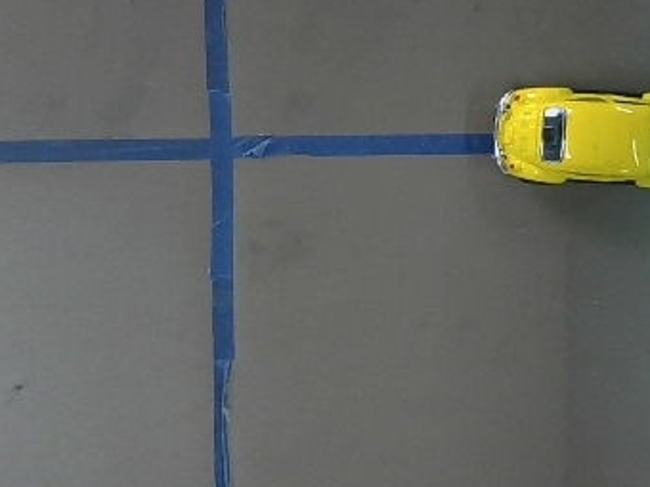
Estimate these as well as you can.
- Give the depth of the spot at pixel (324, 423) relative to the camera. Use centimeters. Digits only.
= 45.0
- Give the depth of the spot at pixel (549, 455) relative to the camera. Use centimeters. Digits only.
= 46.1
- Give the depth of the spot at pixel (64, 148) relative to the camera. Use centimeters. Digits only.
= 41.9
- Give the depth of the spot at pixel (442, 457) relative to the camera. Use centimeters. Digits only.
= 45.7
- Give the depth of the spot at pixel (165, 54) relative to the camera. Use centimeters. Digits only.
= 41.4
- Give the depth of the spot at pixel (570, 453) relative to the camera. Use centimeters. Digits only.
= 46.2
